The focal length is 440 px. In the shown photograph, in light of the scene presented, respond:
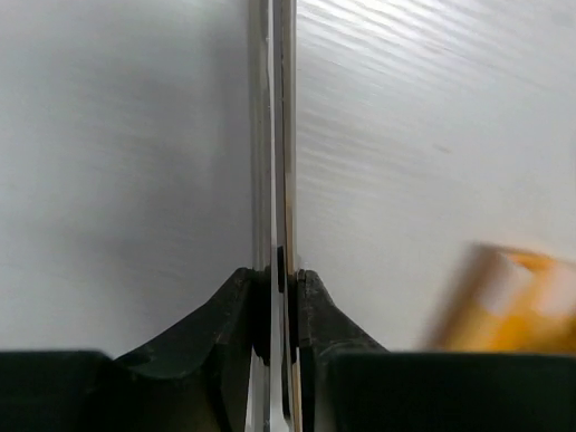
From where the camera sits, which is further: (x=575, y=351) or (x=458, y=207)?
(x=575, y=351)

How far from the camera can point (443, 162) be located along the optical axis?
149 millimetres

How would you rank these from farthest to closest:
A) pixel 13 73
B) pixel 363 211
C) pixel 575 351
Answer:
pixel 575 351 > pixel 363 211 > pixel 13 73

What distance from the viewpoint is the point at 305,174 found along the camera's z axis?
0.145 m

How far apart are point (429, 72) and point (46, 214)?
5.13 inches

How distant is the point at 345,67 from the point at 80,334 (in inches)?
5.22

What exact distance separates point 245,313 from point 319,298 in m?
0.020

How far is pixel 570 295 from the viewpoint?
0.560 feet

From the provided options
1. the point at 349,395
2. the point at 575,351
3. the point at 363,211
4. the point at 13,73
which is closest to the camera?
the point at 349,395

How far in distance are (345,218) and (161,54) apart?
7.8 centimetres

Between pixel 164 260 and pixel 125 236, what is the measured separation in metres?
0.015

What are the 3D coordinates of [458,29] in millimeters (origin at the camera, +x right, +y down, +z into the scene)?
(52, -56, 133)

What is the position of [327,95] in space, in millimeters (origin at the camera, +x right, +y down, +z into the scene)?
(12, -37, 136)

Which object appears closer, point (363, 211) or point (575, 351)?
point (363, 211)

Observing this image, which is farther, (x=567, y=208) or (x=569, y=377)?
(x=567, y=208)

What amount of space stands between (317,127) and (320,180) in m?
0.018

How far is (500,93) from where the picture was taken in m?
0.141

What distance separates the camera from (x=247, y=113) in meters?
0.136

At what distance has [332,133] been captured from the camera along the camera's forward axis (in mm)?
141

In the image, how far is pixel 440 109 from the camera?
0.142 metres

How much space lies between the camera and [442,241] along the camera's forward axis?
0.161 m

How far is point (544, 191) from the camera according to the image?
0.156 meters

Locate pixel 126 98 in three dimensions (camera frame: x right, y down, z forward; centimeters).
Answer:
(-4.8, -3.5, 13.1)
